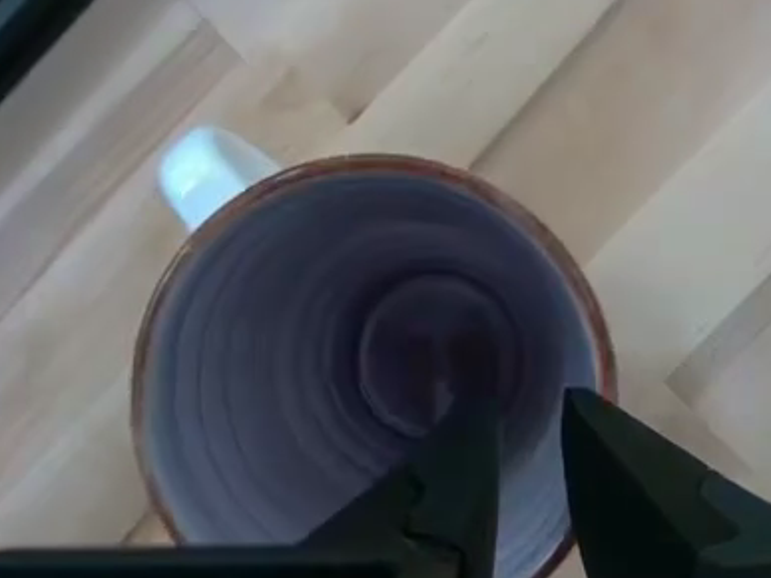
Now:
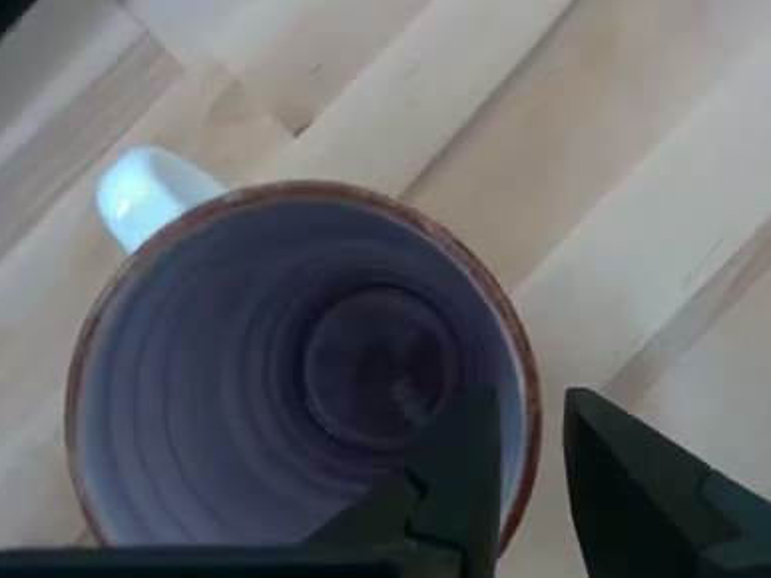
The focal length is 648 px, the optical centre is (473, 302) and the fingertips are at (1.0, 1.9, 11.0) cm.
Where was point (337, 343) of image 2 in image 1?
[394, 331]
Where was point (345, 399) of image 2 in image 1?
[400, 389]
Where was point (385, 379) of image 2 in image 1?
[440, 370]
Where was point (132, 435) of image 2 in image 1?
[196, 421]
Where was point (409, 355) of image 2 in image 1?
[465, 345]
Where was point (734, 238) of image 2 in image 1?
out of view
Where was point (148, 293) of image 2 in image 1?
[211, 273]
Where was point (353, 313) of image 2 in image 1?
[410, 300]
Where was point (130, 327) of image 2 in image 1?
[193, 308]
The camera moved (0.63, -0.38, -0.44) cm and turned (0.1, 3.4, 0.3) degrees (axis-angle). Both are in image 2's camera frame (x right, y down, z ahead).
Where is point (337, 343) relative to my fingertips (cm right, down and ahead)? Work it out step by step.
Match in image 1: (394, 331)
Lens distortion: small
Without the rotation = (394, 331) rotated by (-0.1, -3.4, -0.3) degrees = (355, 333)
Shift in x = 355 - 337 = 18 px
Pixels from centre = 355 - 473 = -118 px
Depth = (focal length × move right - pixels from centre × move ahead) / shift = (648 × 0.63 - (-118) × (-0.44)) / 18 = (408.24 - 51.92) / 18 = 356.32 / 18 = 19.8 cm
Right of the camera = (x - centre x) × depth / focal length = (337 - 473) × 19.8 / 648 = -4.2 cm
Down from the camera = (y - centre y) × depth / focal length = (343 - 302) × 19.8 / 648 = 1.3 cm
Offset = (right, down, depth) - fingertips = (-4.2, 1.3, 19.8) - (1.0, 1.9, 11.0) = (-5.2, -0.6, 8.8) cm
Between the fingers? no
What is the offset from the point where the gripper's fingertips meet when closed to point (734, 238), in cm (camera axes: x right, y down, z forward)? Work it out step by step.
Match in image 1: out of view, so can't triangulate
Depth by eye ≈ 21.3 cm
Right of the camera = (x - centre x) × depth / focal length = (734 - 473) × 21.3 / 648 = 8.6 cm
Down from the camera = (y - centre y) × depth / focal length = (238 - 302) × 21.3 / 648 = -2.1 cm
Offset = (right, down, depth) - fingertips = (8.6, -2.1, 21.3) - (1.0, 1.9, 11.0) = (7.6, -4.0, 10.3) cm
Between the fingers? no
